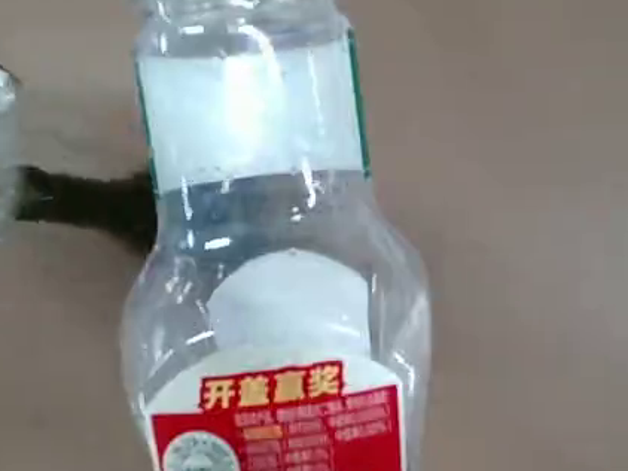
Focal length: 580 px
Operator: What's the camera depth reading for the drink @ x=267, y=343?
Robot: 0.089 m from the camera.
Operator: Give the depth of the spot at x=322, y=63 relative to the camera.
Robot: Approximately 0.100 m.
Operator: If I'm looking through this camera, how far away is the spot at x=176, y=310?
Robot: It's roughly 0.099 m from the lens.
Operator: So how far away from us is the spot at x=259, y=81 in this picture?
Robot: It's about 0.098 m away.
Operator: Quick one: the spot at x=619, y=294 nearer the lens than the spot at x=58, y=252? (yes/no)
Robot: yes
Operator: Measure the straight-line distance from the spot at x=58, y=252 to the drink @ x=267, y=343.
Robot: Around 0.607 m, point to point.
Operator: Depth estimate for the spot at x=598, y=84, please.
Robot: It's 0.522 m away.
